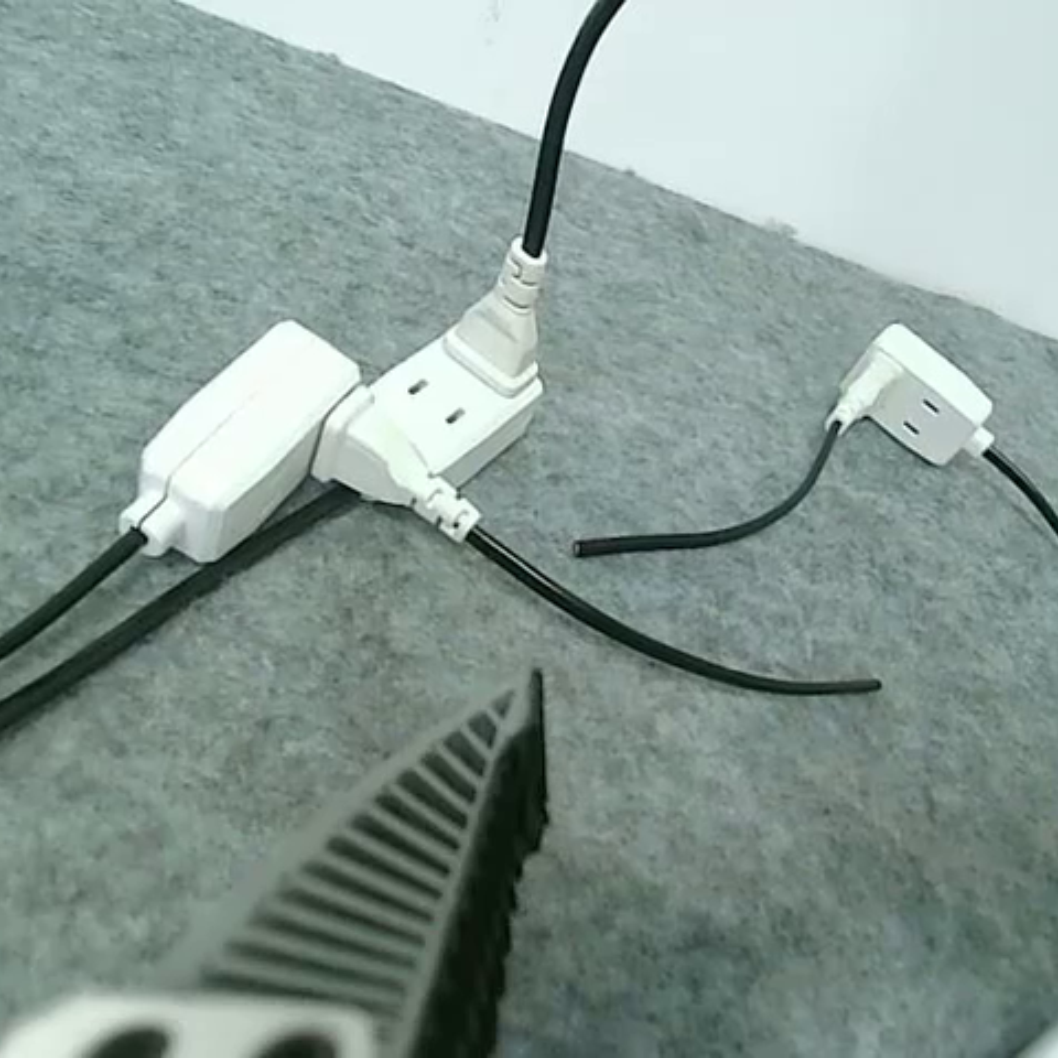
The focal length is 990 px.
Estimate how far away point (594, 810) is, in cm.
21.4
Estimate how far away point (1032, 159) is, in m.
0.442
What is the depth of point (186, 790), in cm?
18.0
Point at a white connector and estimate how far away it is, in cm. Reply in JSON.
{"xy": [902, 386], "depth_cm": 36.1}
